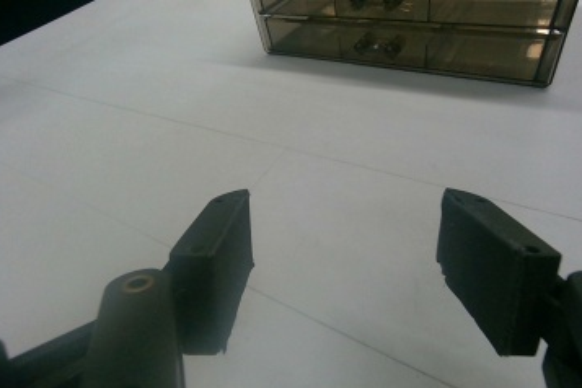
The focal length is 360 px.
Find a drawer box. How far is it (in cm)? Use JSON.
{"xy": [413, 36], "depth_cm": 24.9}
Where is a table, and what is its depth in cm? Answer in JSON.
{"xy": [134, 106], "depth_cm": 31.2}
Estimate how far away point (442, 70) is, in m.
0.255
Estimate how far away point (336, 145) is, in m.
0.226
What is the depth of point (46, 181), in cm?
25.7
